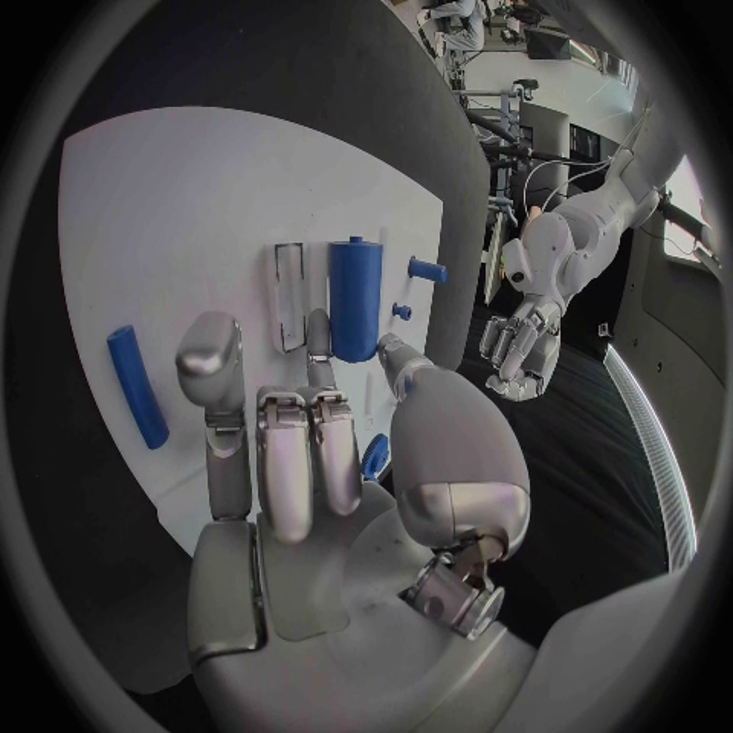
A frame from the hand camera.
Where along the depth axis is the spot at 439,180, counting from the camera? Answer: 0.246 m.
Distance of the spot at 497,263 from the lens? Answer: 1.272 m.
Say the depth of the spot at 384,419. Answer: 0.302 m.
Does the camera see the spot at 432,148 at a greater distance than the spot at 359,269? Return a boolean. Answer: True
